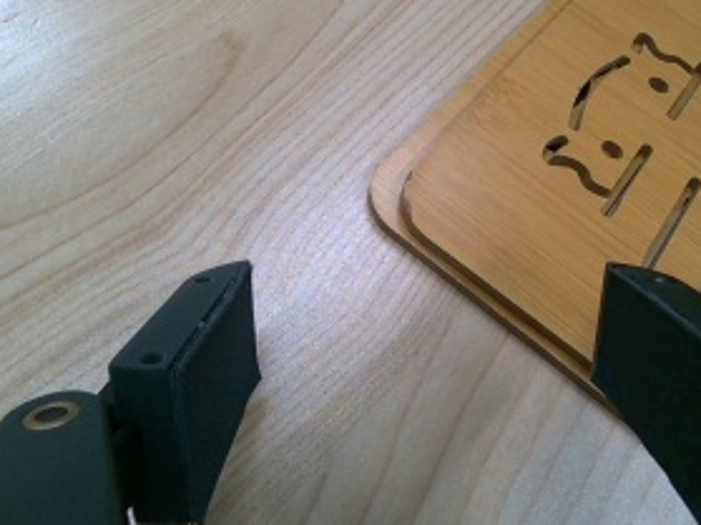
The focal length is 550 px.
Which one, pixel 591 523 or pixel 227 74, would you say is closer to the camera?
pixel 591 523

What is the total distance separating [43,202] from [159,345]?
0.075 metres

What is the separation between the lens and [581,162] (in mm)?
136

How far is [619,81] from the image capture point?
149 millimetres

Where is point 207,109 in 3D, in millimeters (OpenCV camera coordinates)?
(-36, -39, 141)

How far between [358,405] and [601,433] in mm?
54

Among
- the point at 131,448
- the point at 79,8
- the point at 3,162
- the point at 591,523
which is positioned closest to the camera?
the point at 131,448

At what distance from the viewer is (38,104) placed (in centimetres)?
13.7

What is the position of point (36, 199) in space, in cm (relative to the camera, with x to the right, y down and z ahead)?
(-7.1, -1.4, 12.7)

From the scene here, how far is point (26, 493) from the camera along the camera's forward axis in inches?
2.15

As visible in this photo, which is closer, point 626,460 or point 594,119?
point 626,460

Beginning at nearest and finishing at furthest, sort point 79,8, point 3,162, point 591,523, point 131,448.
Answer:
point 131,448 < point 591,523 < point 3,162 < point 79,8

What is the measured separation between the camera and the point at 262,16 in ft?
0.510

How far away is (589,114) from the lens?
0.469 feet

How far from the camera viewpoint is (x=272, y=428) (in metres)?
0.111

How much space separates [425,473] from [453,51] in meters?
0.116

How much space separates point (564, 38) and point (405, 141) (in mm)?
60

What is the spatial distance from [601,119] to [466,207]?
50 mm

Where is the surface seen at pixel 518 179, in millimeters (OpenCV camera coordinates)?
(41, -20, 132)

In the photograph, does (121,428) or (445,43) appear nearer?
(121,428)

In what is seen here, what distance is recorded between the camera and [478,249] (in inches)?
4.86

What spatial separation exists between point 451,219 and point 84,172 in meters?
0.086

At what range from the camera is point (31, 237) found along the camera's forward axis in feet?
0.403
